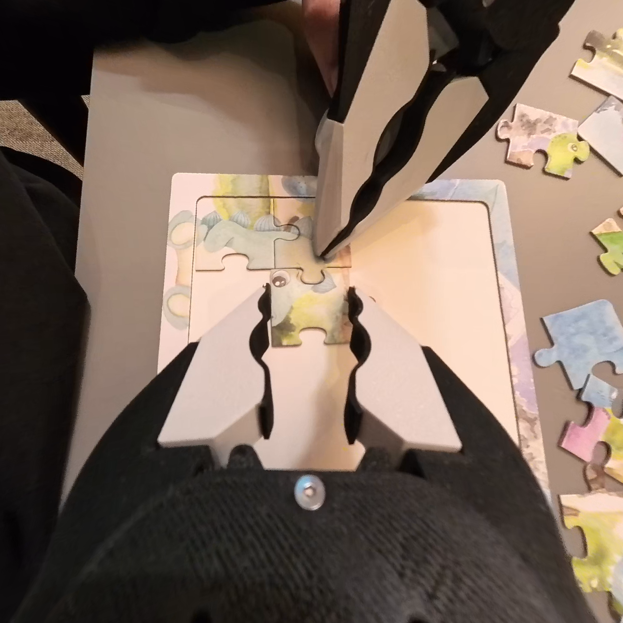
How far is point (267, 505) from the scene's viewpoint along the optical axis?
4.8 cm

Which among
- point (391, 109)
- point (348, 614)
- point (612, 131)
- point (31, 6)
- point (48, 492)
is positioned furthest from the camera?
point (612, 131)

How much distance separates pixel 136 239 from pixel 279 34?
0.579 feet

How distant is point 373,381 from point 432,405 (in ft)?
0.054

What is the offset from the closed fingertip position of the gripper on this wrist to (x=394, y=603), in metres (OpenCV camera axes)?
(0.012, 0.057, -0.115)

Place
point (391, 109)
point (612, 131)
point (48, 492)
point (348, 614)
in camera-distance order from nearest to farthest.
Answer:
point (348, 614) → point (391, 109) → point (48, 492) → point (612, 131)

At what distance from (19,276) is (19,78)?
0.628 feet

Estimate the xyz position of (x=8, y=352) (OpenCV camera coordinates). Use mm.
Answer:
(-138, 19, 119)

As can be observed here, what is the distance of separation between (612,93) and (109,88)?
13.87 inches

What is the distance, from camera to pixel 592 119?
0.186m

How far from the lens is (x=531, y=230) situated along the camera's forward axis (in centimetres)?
17.1

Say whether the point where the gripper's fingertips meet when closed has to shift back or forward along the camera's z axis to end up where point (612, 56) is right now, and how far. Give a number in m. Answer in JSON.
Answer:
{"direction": "forward", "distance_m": 0.042}

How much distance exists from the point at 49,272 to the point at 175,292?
0.192 feet

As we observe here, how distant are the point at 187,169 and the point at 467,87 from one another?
0.155 metres

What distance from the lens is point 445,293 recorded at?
0.529 ft

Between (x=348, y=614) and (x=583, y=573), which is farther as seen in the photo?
(x=583, y=573)

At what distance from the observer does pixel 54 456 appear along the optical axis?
13.1cm

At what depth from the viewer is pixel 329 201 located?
12.9 centimetres

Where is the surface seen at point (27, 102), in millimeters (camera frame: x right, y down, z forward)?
(-275, -203, 253)

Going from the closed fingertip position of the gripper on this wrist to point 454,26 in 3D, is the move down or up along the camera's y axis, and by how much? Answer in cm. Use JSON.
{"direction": "up", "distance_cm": 10.1}

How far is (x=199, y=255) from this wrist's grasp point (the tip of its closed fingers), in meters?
0.070

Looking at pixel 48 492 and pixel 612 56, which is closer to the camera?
pixel 48 492

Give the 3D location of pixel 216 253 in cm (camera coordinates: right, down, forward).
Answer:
(-5.7, -3.5, 15.8)

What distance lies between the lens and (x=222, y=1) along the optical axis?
16.5cm

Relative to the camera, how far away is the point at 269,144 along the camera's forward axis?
172 millimetres

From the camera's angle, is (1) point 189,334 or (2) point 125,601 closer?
(2) point 125,601

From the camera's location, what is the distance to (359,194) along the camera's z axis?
141 millimetres
